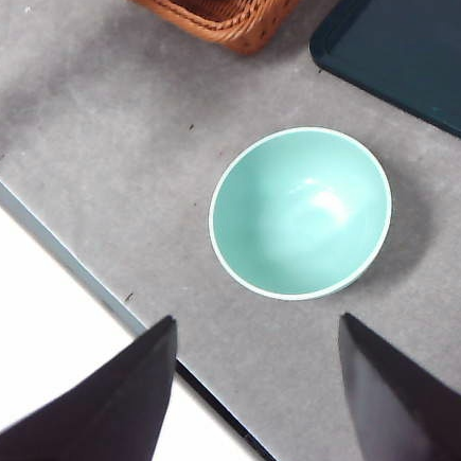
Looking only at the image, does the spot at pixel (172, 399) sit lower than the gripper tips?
yep
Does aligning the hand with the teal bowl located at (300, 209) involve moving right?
yep
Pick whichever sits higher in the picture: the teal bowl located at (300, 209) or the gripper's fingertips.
the teal bowl located at (300, 209)
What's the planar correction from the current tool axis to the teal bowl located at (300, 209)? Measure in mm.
right: 34 mm / down: 55 mm
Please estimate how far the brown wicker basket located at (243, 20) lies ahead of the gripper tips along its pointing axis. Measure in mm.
~301 mm
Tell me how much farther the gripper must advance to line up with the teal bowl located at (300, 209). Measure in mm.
~237 mm
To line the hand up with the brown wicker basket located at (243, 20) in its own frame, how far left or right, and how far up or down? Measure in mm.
left: 10 mm / up: 79 mm
